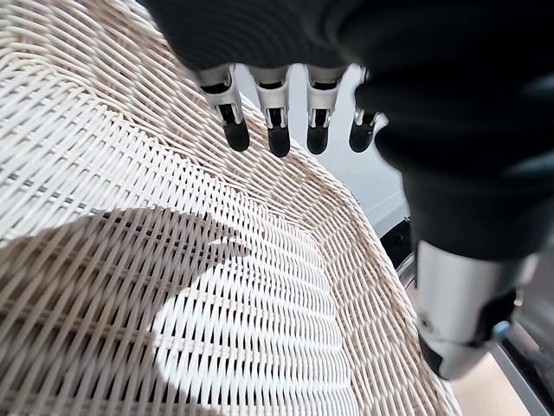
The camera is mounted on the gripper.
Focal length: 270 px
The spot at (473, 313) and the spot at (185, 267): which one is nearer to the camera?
The spot at (473, 313).

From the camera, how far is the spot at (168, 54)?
18.2 centimetres.

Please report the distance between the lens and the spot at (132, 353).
11.5 centimetres.

